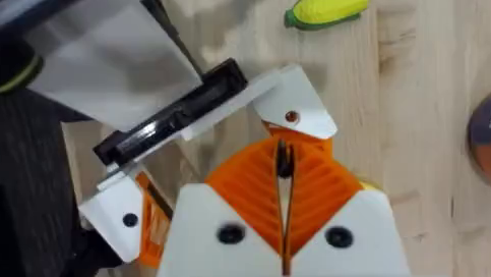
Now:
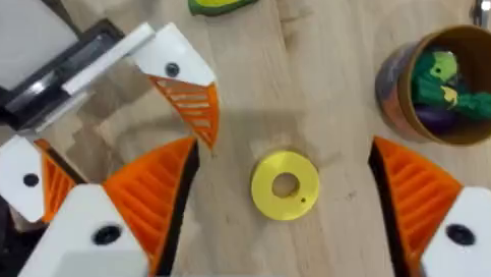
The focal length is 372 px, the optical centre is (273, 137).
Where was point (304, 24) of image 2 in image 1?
[403, 49]
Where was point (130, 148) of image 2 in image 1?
[202, 160]
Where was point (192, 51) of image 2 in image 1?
[317, 99]
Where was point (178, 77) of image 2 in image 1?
[297, 127]
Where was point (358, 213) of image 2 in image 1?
[425, 255]
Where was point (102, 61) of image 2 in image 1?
[222, 109]
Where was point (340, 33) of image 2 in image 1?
[440, 62]
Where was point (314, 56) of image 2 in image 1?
[408, 85]
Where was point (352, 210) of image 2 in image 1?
[419, 251]
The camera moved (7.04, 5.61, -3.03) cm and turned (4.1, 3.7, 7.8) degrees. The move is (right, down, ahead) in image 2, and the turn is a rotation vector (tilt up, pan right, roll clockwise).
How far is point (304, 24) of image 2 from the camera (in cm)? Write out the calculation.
In image 1: (403, 49)
Lens distortion: small
Corrected for the turn = (403, 49) rotated by (-4.1, -3.7, -7.8) degrees = (364, 63)
Disparity in x = 364 - 304 = 60 px
Pixels from centre = 364 - 273 = 91 px
Depth = (focal length * move right - pixels from centre * move ahead) / disparity = (372 * 7.04 - 91 * (-3.03)) / 60 = (2618.88 - (-275.73)) / 60 = 2894.61 / 60 = 48.2 cm
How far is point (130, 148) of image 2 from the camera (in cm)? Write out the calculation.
In image 1: (202, 160)
Lens distortion: small
Corrected for the turn = (202, 160) rotated by (-4.1, -3.7, -7.8) degrees = (182, 199)
Disparity in x = 182 - 130 = 52 px
Pixels from centre = 182 - 273 = -91 px
Depth = (focal length * move right - pixels from centre * move ahead) / disparity = (372 * 7.04 - (-91) * (-3.03)) / 52 = (2618.88 - 275.73) / 52 = 2343.15 / 52 = 45.1 cm
